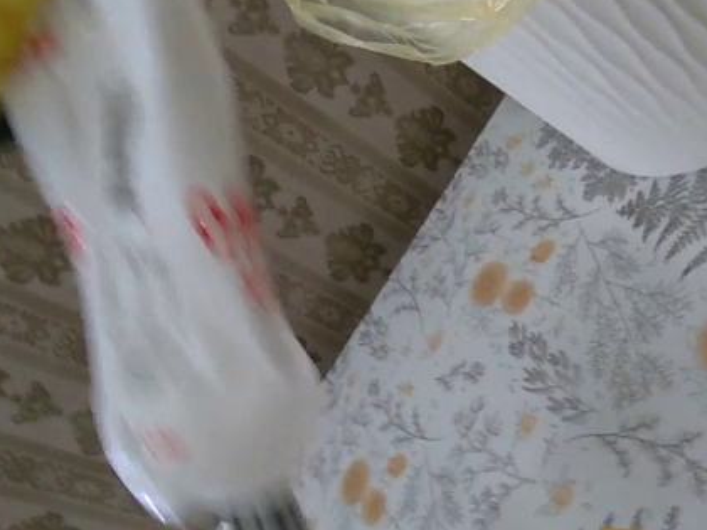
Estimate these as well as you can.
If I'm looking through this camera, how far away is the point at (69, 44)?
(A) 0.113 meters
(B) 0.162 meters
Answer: (B)
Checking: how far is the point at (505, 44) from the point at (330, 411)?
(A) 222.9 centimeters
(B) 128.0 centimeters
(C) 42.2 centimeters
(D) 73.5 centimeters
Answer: (C)
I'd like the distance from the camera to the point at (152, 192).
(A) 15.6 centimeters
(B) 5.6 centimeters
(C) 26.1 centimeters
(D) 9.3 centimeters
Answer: (A)
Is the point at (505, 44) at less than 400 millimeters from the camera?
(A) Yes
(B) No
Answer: (A)
